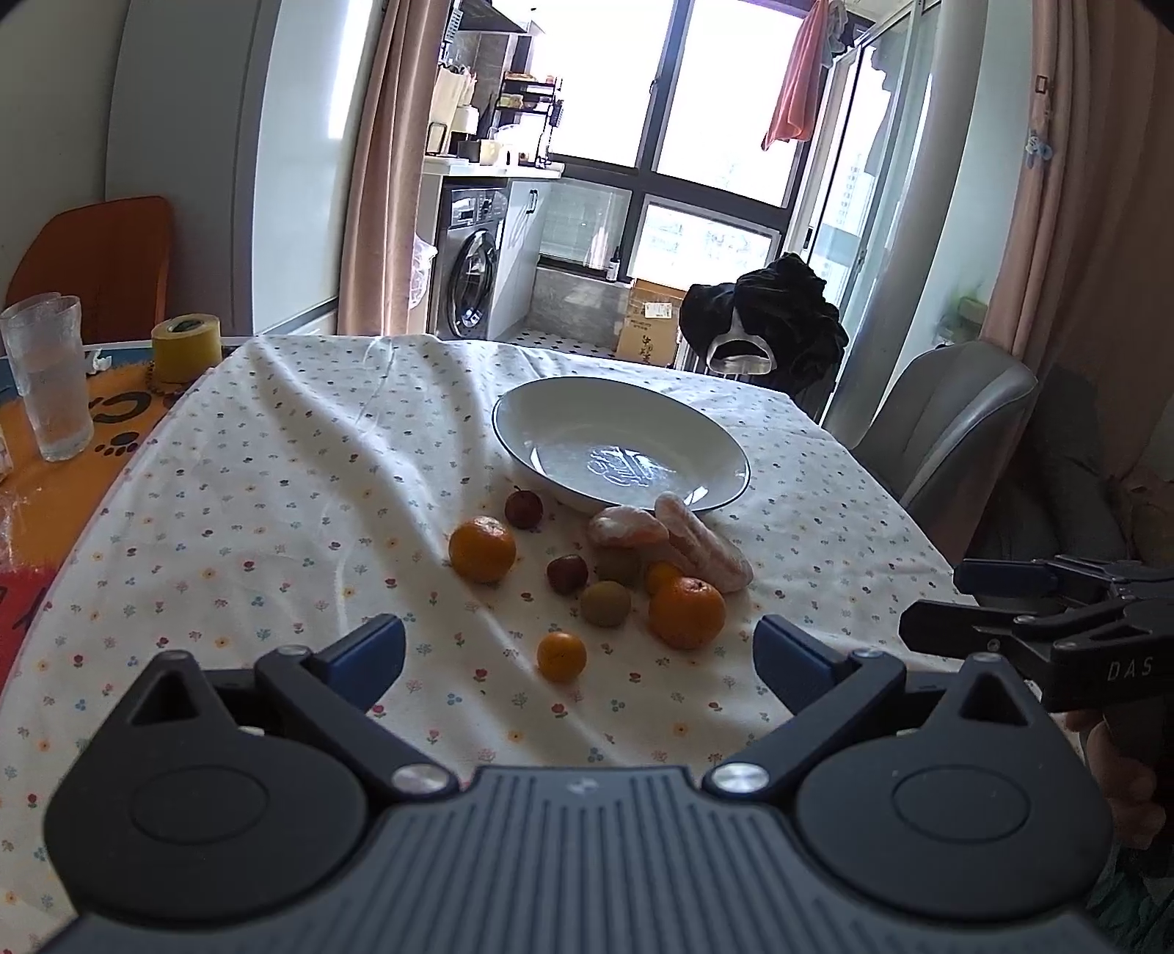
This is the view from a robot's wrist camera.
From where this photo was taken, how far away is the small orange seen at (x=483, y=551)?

30.2 cm

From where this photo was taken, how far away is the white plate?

47.9 cm

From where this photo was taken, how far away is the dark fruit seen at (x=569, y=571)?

31.7 cm

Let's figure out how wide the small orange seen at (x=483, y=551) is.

3.8 cm

